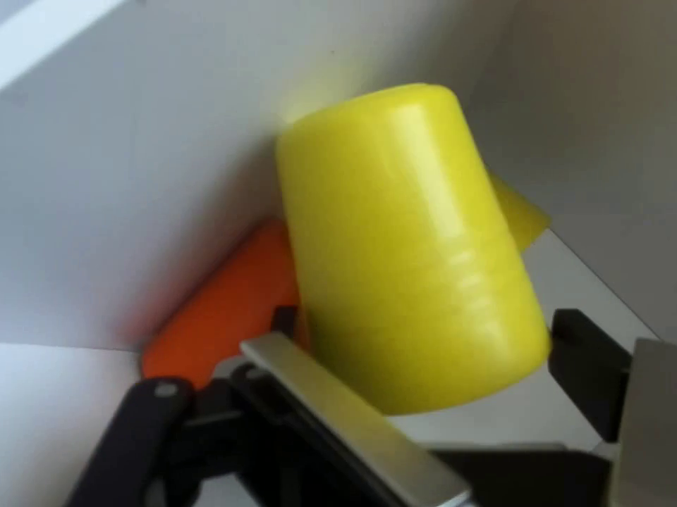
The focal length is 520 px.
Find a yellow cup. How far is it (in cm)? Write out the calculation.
Position in the image: (405, 246)
Edge pixels: (353, 99), (452, 406)
Size in pixels = sqrt((452 - 353)^2 + (406 - 99)^2) = 323 px
Physical size: about 8.4 cm
Depth = focal length * physical size / size in pixels = 520 * 8.4 / 323 = 13.5 cm
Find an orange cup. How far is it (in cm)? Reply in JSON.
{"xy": [225, 310], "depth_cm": 18.8}
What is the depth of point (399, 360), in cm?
13.4
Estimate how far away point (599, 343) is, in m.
0.14
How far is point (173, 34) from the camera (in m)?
0.10
